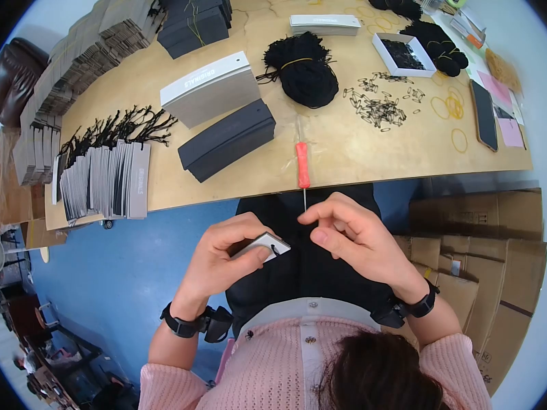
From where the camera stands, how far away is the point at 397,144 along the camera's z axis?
27.8 cm

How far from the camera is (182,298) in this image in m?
0.226

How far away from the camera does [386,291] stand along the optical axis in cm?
26.4

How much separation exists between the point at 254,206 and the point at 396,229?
2.594ft

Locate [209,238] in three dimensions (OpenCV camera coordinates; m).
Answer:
(-0.069, 0.036, 0.219)

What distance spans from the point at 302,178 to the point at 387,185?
2.974ft

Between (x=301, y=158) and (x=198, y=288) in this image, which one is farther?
(x=301, y=158)

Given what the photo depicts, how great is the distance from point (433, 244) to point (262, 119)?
0.782 metres

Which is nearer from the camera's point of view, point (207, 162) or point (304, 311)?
point (207, 162)

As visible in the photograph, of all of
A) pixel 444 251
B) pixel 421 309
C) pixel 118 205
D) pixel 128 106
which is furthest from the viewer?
pixel 444 251

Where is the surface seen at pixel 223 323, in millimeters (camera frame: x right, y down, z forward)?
(-73, 170, 262)

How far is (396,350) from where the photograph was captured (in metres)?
0.164

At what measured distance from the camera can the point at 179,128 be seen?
0.315 meters

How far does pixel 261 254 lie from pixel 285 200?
0.265 m

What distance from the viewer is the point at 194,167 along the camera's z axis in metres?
0.260

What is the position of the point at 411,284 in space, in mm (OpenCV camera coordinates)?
(165, 94, 198)

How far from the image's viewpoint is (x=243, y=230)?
0.706 feet

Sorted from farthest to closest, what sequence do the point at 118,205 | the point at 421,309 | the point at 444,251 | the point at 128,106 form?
the point at 444,251
the point at 128,106
the point at 118,205
the point at 421,309

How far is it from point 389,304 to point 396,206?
0.909 m

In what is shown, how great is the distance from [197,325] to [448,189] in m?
1.084

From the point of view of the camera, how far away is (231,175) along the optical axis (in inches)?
11.87

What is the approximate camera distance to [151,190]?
1.033ft
